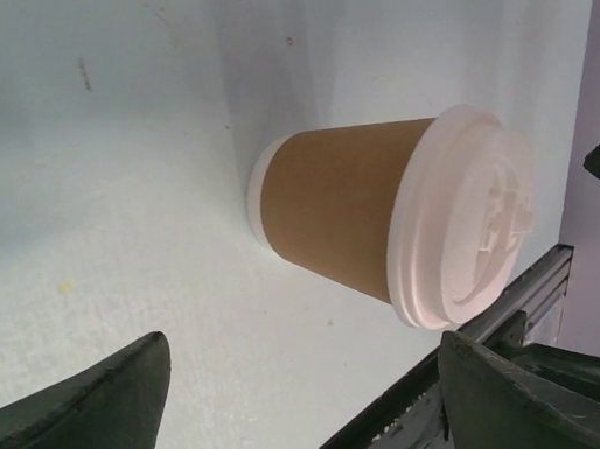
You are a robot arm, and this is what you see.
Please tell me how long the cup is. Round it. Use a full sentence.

Judging from the image, the cup is about 11 centimetres long.

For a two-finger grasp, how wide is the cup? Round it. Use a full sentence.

The physical width of the cup comes out to 7 centimetres.

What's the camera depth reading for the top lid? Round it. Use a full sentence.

By my estimate, the top lid is 18 centimetres from the camera.

